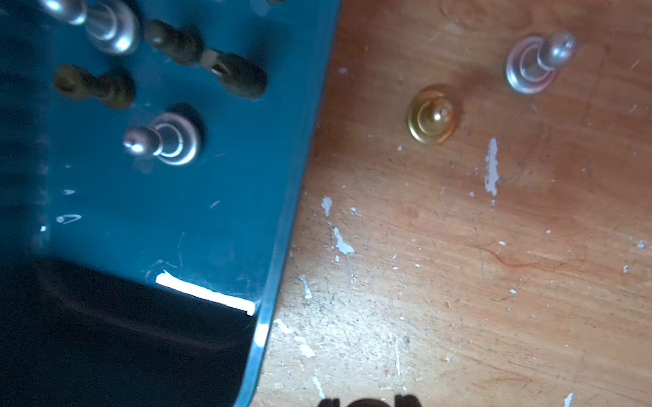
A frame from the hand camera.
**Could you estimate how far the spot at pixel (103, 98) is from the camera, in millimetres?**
184 millimetres.

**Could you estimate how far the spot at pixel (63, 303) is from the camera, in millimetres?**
214 millimetres.

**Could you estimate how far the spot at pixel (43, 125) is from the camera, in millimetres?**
204 millimetres.

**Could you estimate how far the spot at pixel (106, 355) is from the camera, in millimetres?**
196 millimetres.

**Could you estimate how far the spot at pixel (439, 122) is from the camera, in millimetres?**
138 millimetres.

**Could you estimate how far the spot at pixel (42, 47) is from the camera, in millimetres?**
196 millimetres.

